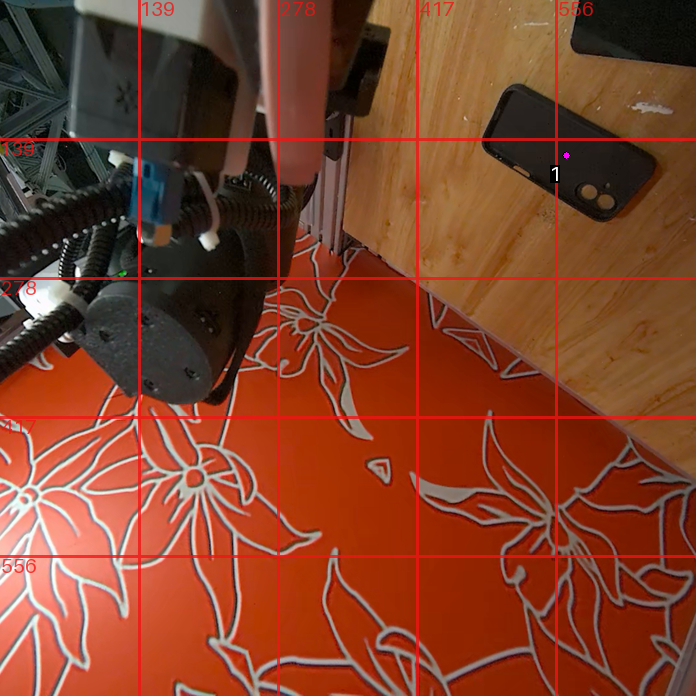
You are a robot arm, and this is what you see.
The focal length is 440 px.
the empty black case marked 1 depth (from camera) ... 432 millimetres
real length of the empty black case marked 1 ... 153 millimetres
